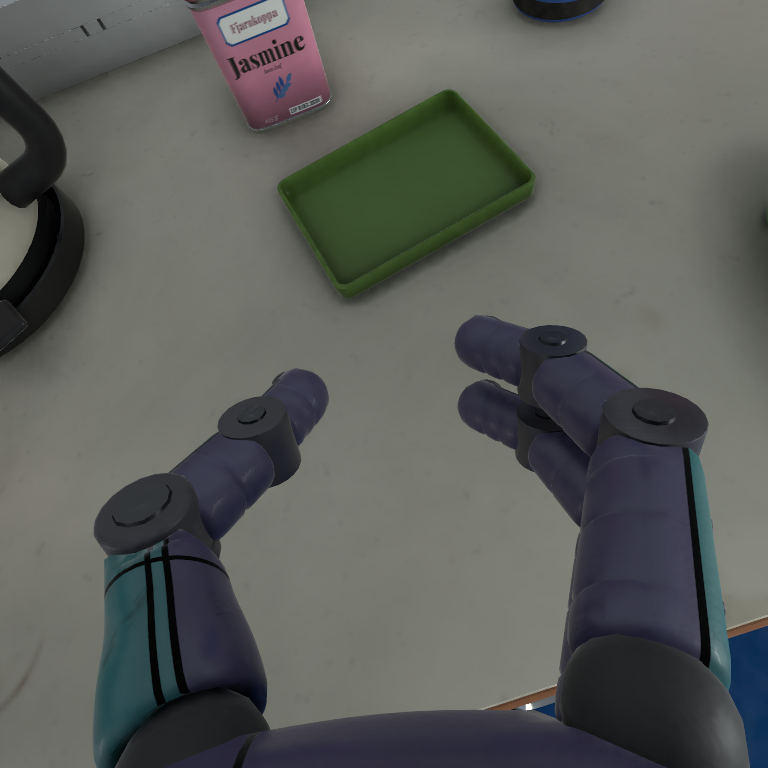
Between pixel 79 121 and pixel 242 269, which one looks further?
pixel 79 121

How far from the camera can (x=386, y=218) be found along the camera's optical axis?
1.056 feet

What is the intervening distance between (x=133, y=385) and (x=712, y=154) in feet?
1.36

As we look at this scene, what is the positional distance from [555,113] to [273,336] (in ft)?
0.85

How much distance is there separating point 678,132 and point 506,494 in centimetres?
27.2

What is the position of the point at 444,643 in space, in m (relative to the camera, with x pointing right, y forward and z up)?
(0.030, 0.229, -0.130)

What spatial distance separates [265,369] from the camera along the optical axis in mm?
300

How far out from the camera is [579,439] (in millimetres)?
64

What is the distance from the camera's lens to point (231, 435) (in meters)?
0.08

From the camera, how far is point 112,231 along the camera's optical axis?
366 mm

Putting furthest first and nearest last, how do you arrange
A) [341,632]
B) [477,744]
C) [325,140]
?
[325,140] > [341,632] > [477,744]

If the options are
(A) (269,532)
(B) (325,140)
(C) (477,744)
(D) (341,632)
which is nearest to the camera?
(C) (477,744)

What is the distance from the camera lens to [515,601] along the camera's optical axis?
0.755ft

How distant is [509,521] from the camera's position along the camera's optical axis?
0.24m

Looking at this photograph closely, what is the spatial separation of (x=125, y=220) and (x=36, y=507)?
223 mm

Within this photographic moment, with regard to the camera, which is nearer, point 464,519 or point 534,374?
point 534,374

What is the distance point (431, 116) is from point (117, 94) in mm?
302

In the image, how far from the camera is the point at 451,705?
0.22 metres

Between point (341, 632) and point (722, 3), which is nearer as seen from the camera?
point (341, 632)

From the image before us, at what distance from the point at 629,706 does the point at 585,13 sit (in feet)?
1.55

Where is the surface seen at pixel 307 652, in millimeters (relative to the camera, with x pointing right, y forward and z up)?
(-40, 238, -139)

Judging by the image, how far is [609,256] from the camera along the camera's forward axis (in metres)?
0.29

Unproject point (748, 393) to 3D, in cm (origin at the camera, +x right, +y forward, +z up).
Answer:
(19.5, 24.6, -0.5)
